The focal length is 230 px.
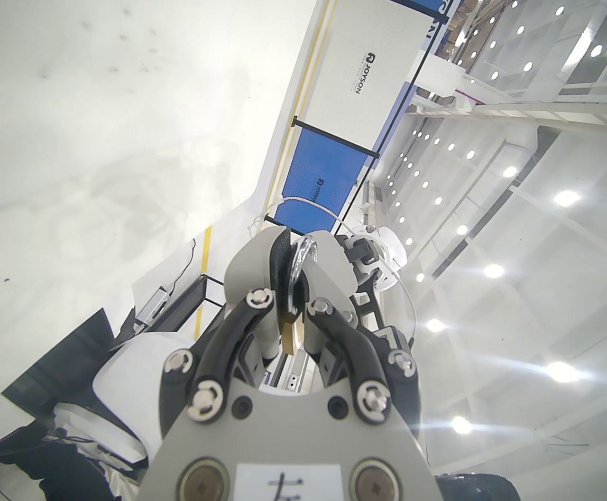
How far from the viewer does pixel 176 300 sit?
2054 mm

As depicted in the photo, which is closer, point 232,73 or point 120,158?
point 120,158

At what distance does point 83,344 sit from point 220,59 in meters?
0.855

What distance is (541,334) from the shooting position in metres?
5.022

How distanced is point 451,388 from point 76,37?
8.674 metres

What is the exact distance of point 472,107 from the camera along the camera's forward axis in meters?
7.955

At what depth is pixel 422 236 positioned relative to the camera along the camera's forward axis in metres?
9.249

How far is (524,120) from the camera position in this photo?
6555 millimetres

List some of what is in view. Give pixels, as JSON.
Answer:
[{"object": "steel shackle", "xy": [303, 252]}]

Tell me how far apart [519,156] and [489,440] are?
8129mm

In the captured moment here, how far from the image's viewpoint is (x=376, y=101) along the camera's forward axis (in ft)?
7.993

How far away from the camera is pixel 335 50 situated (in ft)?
7.539

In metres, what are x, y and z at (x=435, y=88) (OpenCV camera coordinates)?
(5.106, -5.886, 7.866)

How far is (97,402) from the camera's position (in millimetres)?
394

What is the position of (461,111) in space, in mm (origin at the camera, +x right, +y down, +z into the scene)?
(6333, -5309, 8210)

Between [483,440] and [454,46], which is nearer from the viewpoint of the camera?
[483,440]

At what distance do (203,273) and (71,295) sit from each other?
7.726ft

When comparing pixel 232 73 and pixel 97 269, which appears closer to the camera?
pixel 97 269
